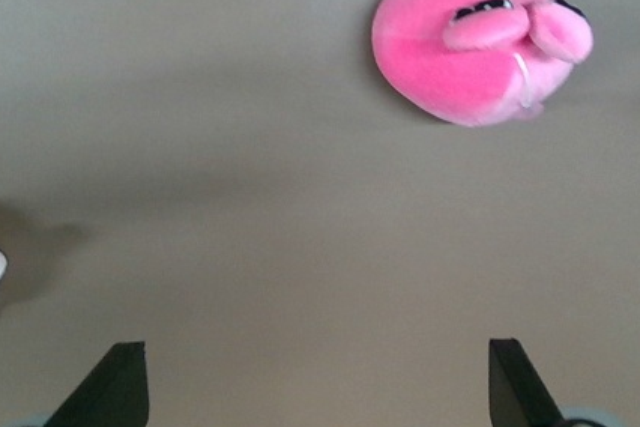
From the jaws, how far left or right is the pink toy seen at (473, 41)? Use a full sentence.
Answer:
To line the gripper up with the pink toy seen at (473, 41), it needs to move 4.0 inches right.
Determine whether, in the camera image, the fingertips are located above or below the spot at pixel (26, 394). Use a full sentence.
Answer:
In the camera image, the fingertips are above the spot at pixel (26, 394).
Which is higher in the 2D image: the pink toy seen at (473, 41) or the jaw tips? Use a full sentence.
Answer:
The pink toy seen at (473, 41) is higher in the 2D image.
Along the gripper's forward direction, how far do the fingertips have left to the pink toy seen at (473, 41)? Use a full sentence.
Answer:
To be level with the pink toy seen at (473, 41), the gripper must still advance 11.2 inches.
